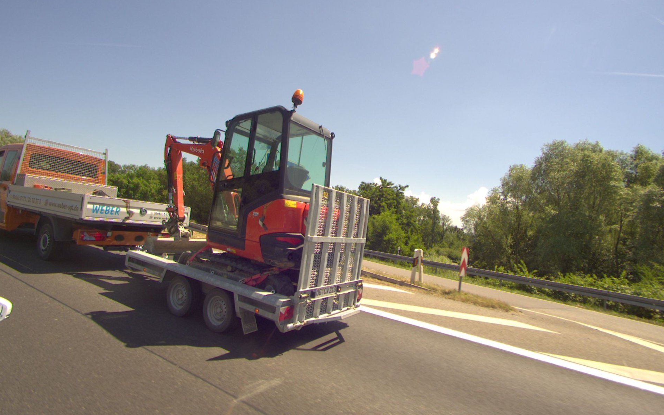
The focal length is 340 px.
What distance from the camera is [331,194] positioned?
3.70 metres

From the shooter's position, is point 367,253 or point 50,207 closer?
point 367,253

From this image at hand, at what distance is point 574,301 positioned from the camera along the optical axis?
47.4 ft

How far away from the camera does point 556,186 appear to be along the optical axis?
29.9 m

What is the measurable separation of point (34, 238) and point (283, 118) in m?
8.63

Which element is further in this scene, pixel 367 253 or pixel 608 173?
pixel 608 173

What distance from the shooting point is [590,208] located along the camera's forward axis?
29459 millimetres

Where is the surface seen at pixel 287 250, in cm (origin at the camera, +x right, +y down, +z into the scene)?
(-51, 47, 393)

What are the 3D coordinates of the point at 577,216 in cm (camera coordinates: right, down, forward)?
(1977, 72, 2756)

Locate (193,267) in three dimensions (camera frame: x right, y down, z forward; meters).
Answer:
(-2.01, 0.84, 4.96)

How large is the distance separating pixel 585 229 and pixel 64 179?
32.6 meters

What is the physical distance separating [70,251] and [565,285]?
1583 centimetres

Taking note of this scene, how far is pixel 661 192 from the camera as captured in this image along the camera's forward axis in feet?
78.7

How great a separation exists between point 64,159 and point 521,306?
40.2ft

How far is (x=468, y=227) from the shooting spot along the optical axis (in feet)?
114

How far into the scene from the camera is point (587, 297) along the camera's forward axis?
1419cm

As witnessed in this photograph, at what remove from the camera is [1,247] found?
7.31 metres

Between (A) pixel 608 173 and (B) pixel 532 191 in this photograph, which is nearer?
(A) pixel 608 173

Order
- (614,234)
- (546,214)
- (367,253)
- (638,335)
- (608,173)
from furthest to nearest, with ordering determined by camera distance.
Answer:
(546,214), (614,234), (608,173), (638,335), (367,253)

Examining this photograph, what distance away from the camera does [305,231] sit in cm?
383

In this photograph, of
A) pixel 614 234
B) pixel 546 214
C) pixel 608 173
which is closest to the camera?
pixel 608 173

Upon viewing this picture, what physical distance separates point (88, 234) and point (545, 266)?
133 ft

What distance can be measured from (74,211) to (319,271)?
16.2ft
